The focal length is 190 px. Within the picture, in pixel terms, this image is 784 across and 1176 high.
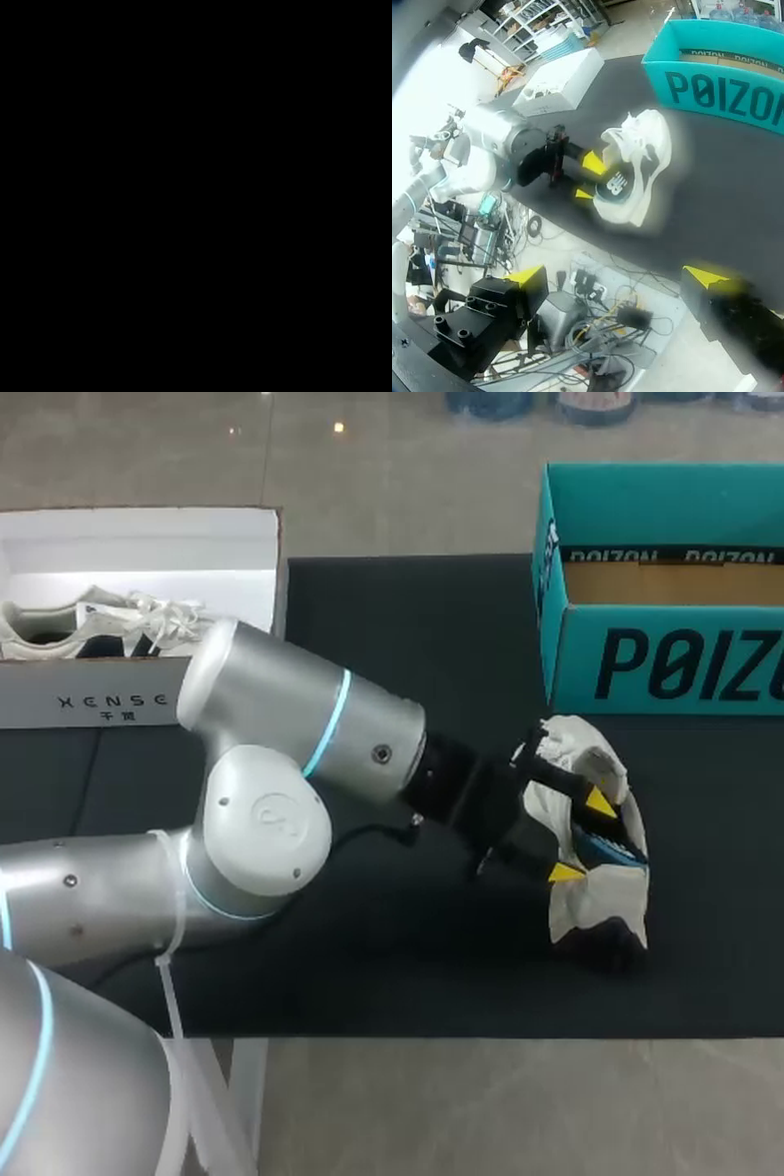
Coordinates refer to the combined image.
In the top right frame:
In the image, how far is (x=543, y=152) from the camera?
321 mm

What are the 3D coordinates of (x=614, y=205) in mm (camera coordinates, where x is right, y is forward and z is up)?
(47, 333, -16)

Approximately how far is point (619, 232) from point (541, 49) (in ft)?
9.609

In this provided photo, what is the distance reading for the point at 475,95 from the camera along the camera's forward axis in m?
3.493

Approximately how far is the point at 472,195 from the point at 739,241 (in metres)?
3.564

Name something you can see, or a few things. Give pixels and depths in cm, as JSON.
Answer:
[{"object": "teal shoebox", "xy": [733, 88], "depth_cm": 24.3}, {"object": "sneaker", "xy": [636, 159], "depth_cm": 33.1}]

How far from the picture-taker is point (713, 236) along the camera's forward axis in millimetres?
296

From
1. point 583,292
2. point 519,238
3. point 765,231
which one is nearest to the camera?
point 765,231

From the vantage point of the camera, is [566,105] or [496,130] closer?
[496,130]

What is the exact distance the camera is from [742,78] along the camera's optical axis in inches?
8.15

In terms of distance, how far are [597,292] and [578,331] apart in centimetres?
28.3

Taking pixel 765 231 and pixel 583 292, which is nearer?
pixel 765 231

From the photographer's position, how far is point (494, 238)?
188.2 centimetres

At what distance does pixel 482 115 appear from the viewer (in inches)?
13.78

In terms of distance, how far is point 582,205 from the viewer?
0.492 meters

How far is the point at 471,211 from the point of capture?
2.186m

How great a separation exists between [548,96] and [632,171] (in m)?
0.491

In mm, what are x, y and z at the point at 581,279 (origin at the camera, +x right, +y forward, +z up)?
(-52, 1100, -522)
